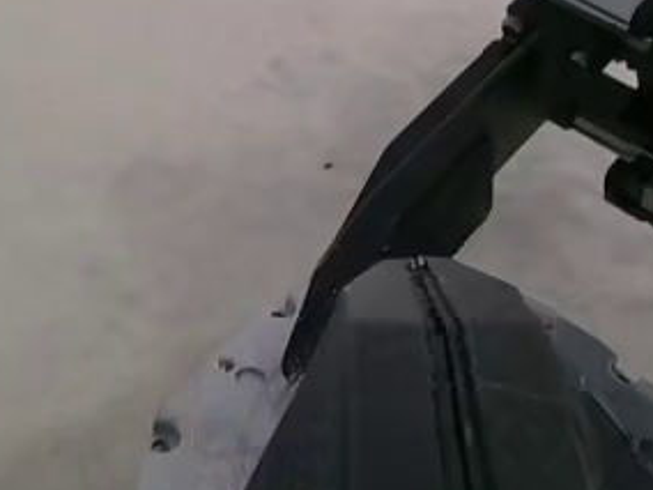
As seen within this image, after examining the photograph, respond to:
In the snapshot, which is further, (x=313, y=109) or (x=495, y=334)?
(x=313, y=109)

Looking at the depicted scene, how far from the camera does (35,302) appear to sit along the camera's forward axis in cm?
17.9

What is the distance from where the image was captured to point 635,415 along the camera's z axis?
13.9 cm

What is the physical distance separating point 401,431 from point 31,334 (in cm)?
12.2

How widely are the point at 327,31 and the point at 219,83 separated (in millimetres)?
54

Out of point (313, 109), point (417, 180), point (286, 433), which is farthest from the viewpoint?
point (313, 109)

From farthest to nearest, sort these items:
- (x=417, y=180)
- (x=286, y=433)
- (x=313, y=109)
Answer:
(x=313, y=109) → (x=417, y=180) → (x=286, y=433)

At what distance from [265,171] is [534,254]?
69 mm

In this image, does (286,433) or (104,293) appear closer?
(286,433)

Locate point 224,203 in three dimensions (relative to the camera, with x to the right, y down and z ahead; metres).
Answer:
(-0.024, -0.010, 0.214)

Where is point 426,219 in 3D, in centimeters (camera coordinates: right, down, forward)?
(1.7, -0.4, 15.7)

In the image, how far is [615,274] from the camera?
0.214 metres

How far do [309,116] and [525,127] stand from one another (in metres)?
0.098

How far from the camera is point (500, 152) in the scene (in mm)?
161

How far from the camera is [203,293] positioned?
189 millimetres

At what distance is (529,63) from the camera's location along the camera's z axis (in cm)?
15.4

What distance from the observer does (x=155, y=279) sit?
0.190 m

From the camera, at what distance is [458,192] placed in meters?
0.159

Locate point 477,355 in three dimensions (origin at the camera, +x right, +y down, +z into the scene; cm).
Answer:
(1.2, 0.9, 7.3)

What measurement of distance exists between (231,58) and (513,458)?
0.726 feet

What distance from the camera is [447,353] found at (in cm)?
7.3
